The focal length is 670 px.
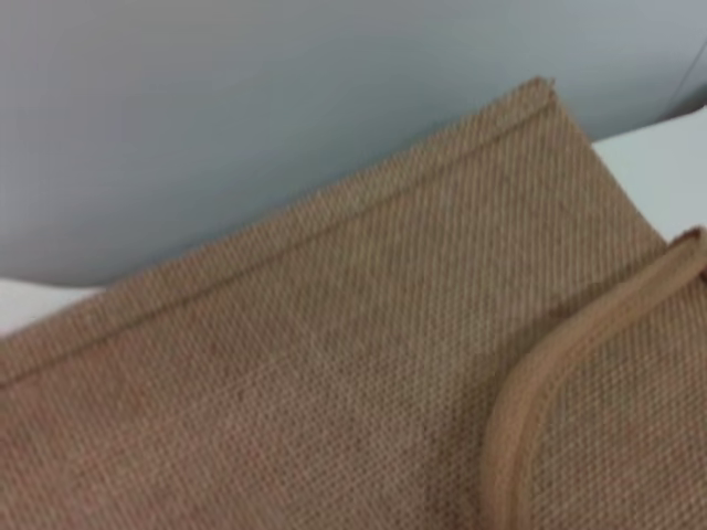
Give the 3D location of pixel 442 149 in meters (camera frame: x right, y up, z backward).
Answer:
(0.034, 0.042, -0.238)

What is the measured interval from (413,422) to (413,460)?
1.1 centimetres

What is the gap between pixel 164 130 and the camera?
238 mm

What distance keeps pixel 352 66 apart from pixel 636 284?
0.419 feet

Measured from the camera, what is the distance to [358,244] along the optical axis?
22.3cm

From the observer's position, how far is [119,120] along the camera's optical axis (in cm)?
22.8

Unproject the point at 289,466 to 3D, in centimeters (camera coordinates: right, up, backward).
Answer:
(-1.6, -5.5, -18.8)

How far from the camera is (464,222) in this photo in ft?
0.76

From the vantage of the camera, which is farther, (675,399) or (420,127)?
(420,127)

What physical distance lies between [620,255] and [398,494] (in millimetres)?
114

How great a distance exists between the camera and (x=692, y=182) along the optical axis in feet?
1.00

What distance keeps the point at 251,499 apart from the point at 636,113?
29.6cm

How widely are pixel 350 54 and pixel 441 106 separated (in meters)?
0.06

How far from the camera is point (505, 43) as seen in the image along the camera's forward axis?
0.931 ft

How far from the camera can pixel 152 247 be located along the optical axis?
278 mm

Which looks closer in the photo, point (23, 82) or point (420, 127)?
point (23, 82)

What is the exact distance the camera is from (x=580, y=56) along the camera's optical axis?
31.2 cm

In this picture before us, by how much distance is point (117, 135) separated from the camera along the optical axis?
0.760ft

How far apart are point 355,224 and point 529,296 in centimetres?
6.3

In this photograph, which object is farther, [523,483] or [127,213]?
[127,213]

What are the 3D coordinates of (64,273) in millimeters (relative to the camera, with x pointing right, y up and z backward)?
(-111, -2, -267)
